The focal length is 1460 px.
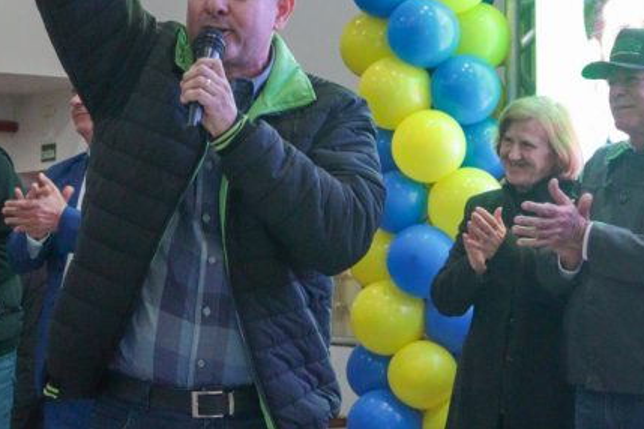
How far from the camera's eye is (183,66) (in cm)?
216

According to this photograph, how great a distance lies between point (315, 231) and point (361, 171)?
19 cm

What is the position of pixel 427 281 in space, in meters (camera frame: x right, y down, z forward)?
(0.32, 0.20, 4.52)

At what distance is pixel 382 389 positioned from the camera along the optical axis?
4.75 m

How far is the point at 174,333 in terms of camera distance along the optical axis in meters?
2.12

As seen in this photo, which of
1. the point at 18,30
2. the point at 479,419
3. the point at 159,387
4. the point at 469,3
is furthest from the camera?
the point at 18,30

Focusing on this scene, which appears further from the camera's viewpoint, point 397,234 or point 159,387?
point 397,234

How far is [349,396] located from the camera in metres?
6.80

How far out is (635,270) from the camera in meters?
3.33

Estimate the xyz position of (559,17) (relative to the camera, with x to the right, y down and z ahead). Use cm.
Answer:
(75, -62, 464)

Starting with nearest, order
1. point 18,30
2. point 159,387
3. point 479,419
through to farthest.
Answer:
point 159,387 < point 479,419 < point 18,30

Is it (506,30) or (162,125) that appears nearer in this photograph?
(162,125)

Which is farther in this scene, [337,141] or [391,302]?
[391,302]

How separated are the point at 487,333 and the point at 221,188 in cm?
175

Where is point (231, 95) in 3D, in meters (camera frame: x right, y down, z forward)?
(-0.12, -0.16, 2.00)

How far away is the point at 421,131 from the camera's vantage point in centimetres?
454

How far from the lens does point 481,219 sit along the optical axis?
3694 millimetres

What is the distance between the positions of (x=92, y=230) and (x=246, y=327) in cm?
27

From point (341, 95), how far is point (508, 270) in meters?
1.53

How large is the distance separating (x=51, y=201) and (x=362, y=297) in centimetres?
160

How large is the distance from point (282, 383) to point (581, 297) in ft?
5.15

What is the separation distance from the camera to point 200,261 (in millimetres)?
2141

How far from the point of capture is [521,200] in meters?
3.79
